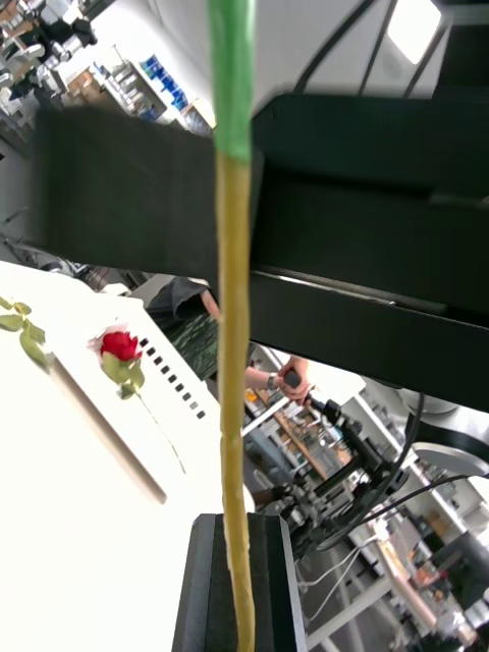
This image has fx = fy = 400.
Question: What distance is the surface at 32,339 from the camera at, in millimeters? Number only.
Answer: 615

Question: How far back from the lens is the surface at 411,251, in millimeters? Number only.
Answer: 88

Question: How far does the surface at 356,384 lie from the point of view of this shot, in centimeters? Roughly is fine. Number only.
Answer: 315

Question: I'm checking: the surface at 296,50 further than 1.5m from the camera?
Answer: Yes

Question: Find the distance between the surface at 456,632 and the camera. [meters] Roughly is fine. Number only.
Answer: 1.74

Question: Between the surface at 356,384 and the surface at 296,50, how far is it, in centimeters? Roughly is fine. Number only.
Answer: 307

